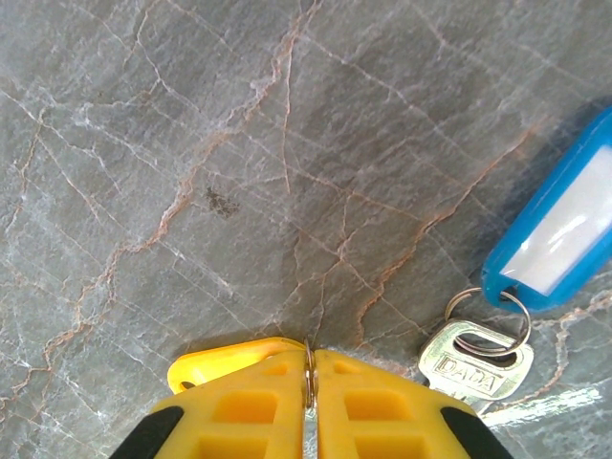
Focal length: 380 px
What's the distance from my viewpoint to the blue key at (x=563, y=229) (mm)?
72

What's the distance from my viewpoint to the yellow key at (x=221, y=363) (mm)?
107

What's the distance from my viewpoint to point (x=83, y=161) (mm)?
97

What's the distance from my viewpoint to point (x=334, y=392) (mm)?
69

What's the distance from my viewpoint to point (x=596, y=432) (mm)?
91

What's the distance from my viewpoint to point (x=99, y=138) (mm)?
94

